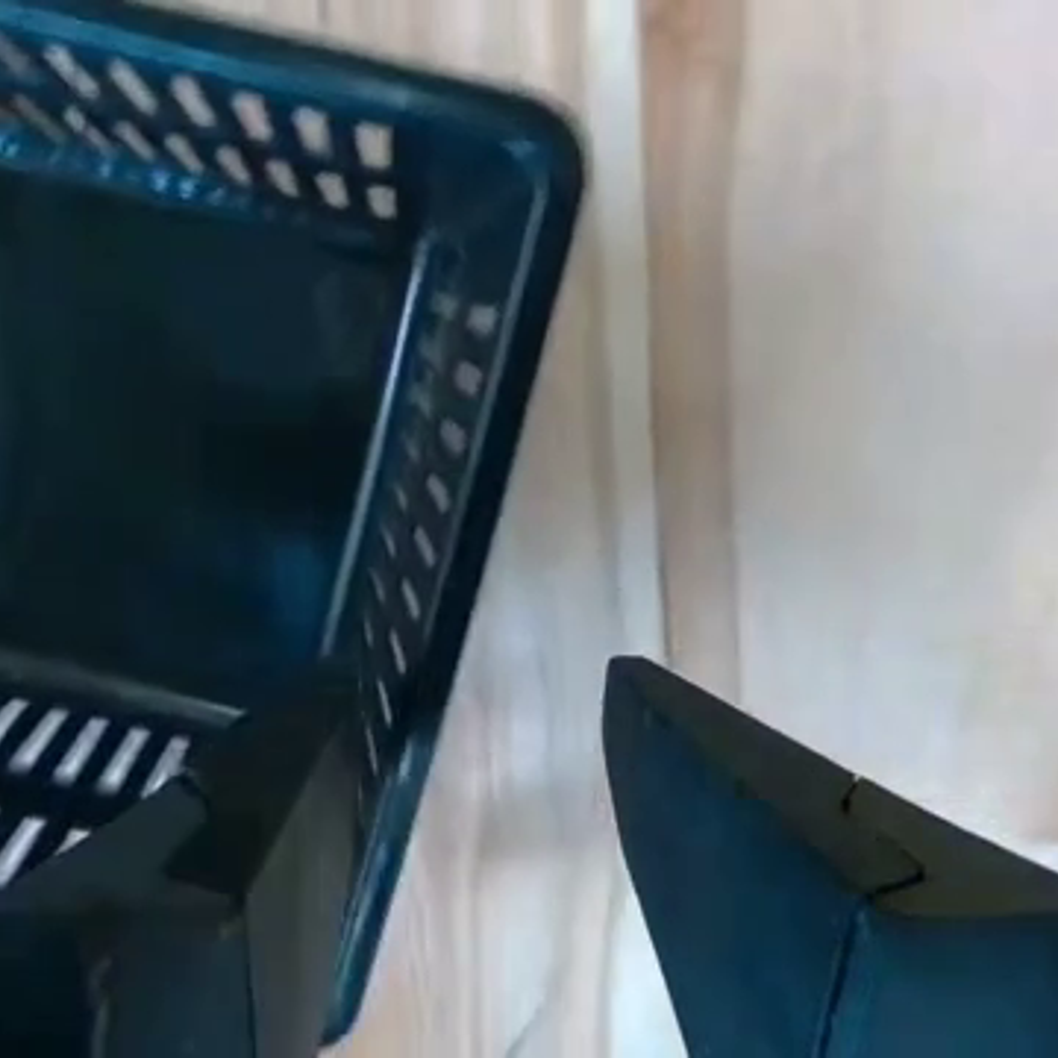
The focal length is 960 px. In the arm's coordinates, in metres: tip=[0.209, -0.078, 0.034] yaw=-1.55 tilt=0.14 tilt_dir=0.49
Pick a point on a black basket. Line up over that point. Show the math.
Black basket: pixel (10, 307)
Where the gripper would land: (494, 579)
Error right in the image ≈ -0.078 m
Error up in the image ≈ 0.047 m
Image right, in the arm's axes = (cos(yaw), sin(yaw)) = (cos(-1.55), sin(-1.55)) = (0.021, -1.000)
Image up, in the arm's axes = (-sin(yaw), cos(yaw)) = (1.000, 0.021)
Move = error right × image right + error up × image up = -0.078 × (0.021, -1.000) + 0.047 × (1.000, 0.021) = (0.045, 0.079) m
Goal = tip + move = (0.209, -0.078) + (0.045, 0.079) = (0.254, 0.001) m
Distance to move = √(0.045² + 0.079²) = 0.091 m
Lined up already (within 0.02 m)? 0.091 ≥ 0.02, so no
